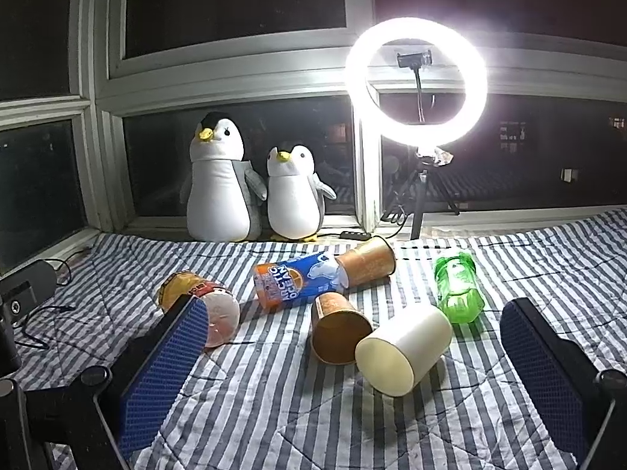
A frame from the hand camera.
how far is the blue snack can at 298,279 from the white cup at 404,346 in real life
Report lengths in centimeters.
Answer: About 23.8 centimeters.
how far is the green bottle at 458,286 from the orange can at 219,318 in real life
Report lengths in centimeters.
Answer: About 32.0 centimeters.
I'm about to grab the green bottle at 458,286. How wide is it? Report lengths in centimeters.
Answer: Looks like 5.8 centimeters.
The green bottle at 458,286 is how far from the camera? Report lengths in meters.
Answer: It's 0.477 meters away.
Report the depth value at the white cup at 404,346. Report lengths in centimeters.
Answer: Approximately 34.5 centimeters.
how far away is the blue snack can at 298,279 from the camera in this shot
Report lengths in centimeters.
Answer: That's 54.1 centimeters.
